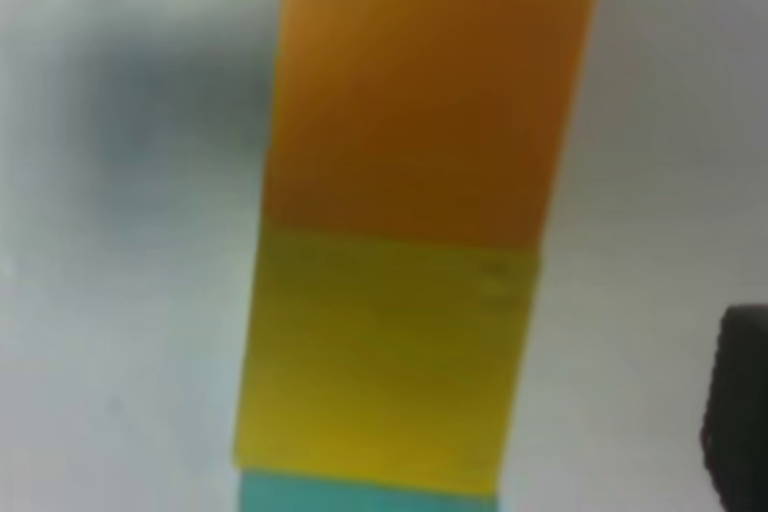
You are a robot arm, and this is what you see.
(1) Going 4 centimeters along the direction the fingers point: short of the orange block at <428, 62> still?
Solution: no
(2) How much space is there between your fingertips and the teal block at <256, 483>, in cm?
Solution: 3.2 centimeters
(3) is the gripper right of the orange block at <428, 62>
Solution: no
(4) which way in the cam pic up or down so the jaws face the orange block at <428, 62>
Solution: up
